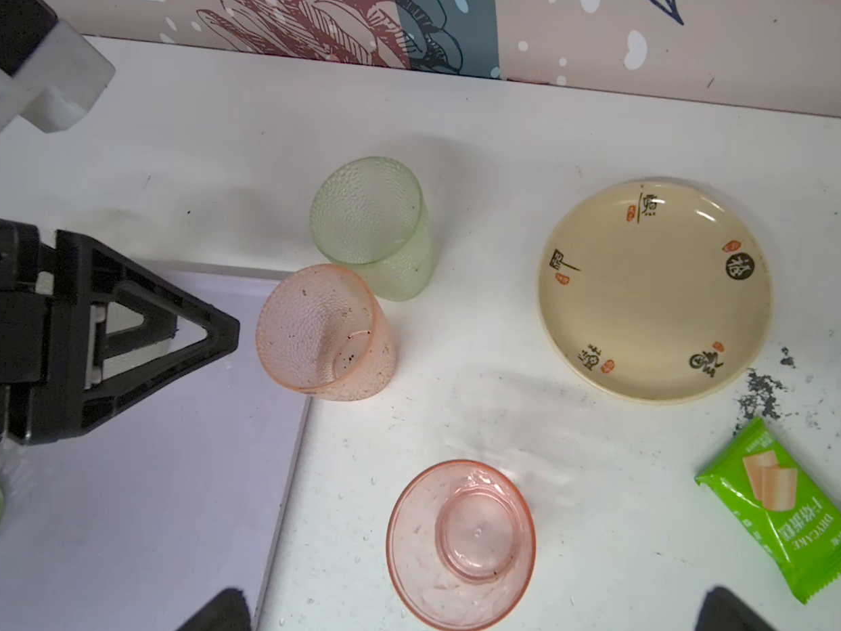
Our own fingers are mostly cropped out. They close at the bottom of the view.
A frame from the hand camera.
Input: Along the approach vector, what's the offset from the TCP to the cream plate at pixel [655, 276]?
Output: Approx. 24.7 cm.
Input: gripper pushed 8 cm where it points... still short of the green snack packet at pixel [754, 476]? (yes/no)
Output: yes
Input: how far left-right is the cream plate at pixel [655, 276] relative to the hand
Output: Close to 13.1 cm right.
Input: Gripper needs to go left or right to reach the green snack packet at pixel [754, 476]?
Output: The green snack packet at pixel [754, 476]? right.
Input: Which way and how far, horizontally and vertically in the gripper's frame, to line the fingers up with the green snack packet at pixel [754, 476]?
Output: You'd move 16.5 cm right and 9.4 cm down.
